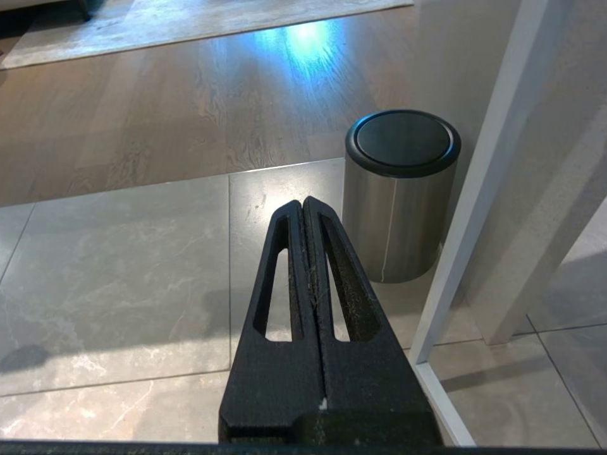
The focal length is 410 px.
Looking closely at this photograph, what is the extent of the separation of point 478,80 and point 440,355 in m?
0.52

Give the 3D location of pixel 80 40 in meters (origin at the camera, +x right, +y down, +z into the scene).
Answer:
(-1.085, -0.911, 1.907)

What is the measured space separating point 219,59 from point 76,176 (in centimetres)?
79.0

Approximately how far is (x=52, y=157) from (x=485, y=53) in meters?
1.31

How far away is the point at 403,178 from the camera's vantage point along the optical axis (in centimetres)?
72.8

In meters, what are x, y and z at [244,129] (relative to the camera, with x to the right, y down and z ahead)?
(-0.197, -0.325, 1.352)

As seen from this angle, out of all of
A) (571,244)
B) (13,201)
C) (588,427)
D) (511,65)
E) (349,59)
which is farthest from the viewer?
(349,59)

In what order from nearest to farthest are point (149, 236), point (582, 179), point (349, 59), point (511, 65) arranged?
point (511, 65)
point (582, 179)
point (149, 236)
point (349, 59)

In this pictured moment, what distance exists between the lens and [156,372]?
2.672ft

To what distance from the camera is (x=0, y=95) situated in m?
1.62

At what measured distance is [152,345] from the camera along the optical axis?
853mm

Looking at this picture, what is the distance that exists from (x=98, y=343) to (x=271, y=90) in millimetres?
1050

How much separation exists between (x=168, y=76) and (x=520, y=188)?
141.6 cm

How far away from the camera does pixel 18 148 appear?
1366mm

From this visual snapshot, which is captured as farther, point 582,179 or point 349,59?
point 349,59

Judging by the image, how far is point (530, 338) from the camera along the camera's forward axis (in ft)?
2.77

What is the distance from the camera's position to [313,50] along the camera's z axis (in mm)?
1692

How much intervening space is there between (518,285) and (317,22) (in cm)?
156.0

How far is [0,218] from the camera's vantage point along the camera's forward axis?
1134 mm

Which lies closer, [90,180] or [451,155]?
[451,155]

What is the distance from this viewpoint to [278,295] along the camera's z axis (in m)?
0.90

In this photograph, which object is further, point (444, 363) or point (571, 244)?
point (444, 363)

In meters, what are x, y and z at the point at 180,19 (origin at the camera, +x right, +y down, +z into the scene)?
(-0.608, -1.030, 1.980)
